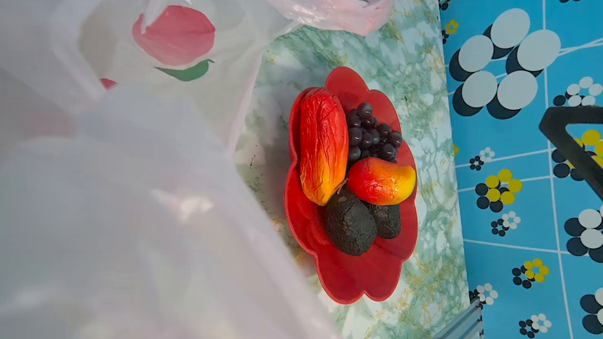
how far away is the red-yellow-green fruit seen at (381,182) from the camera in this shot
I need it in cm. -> 35.5
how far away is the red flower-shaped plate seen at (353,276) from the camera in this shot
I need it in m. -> 0.379
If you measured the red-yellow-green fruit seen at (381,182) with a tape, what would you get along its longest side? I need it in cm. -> 7.9
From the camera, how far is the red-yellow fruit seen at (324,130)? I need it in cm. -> 31.6
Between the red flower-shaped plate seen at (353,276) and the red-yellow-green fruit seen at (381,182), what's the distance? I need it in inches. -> 4.3
